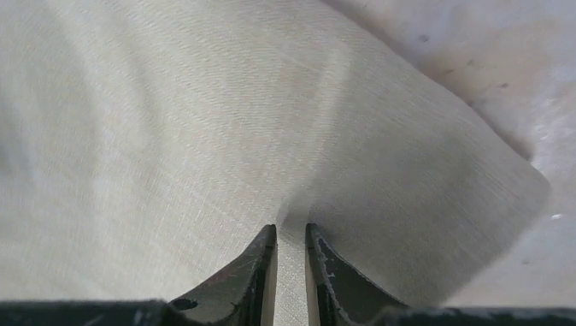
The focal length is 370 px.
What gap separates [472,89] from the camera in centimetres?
11.0

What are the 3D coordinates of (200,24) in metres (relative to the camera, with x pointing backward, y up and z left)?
(-0.141, 0.052, 0.033)

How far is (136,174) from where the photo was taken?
179 millimetres

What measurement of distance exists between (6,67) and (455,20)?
205 millimetres

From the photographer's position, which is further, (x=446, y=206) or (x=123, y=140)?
(x=123, y=140)

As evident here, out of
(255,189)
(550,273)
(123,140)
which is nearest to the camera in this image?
(550,273)

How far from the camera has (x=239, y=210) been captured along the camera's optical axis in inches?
6.34

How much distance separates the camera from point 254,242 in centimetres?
12.0

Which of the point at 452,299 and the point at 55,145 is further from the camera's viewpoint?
the point at 55,145

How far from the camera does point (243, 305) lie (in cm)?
7.2

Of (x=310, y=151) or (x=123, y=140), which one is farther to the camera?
(x=123, y=140)

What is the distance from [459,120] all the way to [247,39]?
0.079 meters

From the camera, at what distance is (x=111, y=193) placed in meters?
0.191

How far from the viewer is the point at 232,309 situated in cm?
6.7

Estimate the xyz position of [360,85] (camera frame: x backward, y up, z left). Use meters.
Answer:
(-0.126, 0.026, -0.025)

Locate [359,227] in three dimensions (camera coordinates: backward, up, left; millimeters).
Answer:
(-144, -25, -28)

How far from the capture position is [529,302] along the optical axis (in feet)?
0.408

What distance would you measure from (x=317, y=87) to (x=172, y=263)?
0.396 ft

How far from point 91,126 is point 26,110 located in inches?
1.75

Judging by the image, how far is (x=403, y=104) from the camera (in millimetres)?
121

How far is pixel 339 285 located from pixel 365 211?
59 millimetres

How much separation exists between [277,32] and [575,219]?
0.115m

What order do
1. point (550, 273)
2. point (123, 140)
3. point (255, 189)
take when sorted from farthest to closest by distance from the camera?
point (123, 140) → point (255, 189) → point (550, 273)
